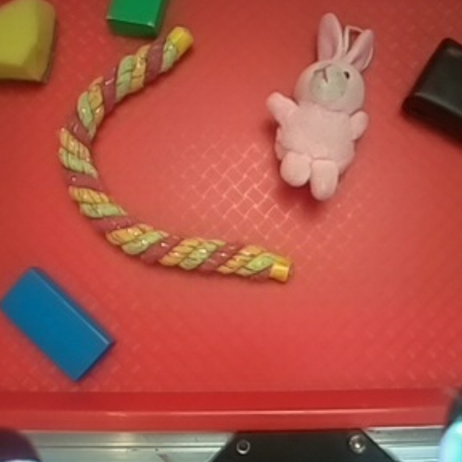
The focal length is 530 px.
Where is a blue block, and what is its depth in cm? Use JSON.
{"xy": [45, 314], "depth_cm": 27.7}
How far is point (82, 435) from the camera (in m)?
0.281
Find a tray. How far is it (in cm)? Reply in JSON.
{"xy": [418, 294], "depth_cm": 29.0}
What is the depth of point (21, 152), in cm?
29.5
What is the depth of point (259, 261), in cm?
27.8
